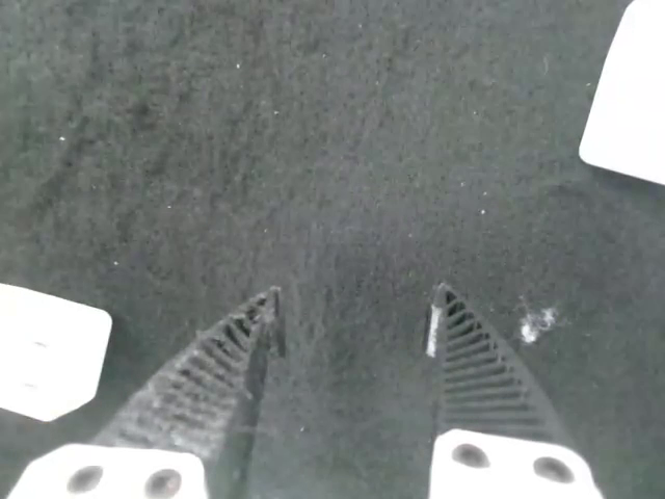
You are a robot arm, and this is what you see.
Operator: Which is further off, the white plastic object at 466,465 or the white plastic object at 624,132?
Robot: It would be the white plastic object at 624,132.
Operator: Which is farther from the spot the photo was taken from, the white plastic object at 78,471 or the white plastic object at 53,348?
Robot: Looks like the white plastic object at 53,348.
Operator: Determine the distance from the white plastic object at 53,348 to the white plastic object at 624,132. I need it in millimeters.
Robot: approx 182 millimeters
